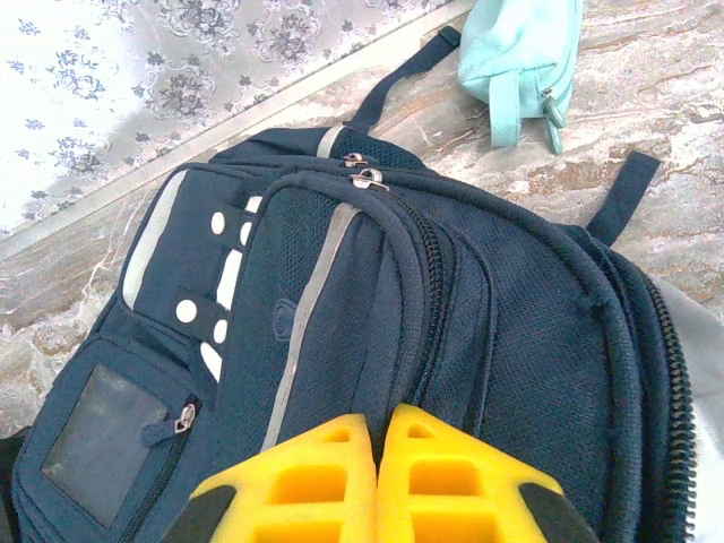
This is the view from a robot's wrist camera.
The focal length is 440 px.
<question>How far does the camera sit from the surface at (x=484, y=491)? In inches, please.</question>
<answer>about 2.4 in</answer>
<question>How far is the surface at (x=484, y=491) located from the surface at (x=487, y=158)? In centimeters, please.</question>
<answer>about 36.7 cm</answer>
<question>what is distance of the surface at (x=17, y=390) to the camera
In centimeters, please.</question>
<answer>about 38.4 cm</answer>
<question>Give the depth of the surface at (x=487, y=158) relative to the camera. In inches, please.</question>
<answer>about 15.4 in</answer>
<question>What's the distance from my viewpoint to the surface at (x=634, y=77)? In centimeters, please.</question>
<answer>about 39.7 cm</answer>
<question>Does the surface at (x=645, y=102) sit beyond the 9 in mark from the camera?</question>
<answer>yep</answer>
